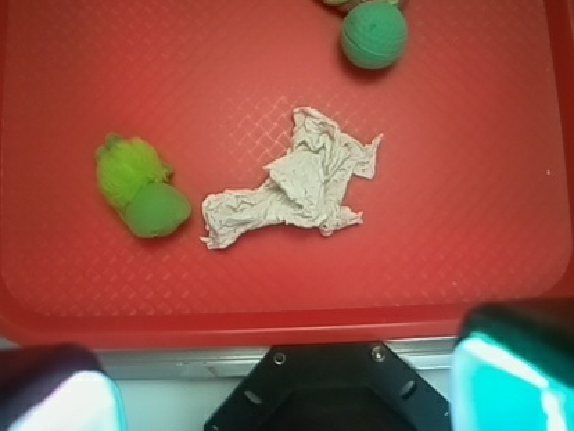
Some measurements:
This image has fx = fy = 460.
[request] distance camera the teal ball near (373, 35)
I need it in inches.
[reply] roughly 10.6 in
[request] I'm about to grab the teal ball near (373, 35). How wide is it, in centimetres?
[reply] roughly 4.0 cm
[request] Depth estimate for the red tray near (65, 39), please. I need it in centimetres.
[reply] roughly 30.5 cm
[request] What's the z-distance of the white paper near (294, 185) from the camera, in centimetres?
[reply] roughly 27.0 cm
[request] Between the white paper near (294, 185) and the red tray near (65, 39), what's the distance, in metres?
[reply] roughly 0.190 m
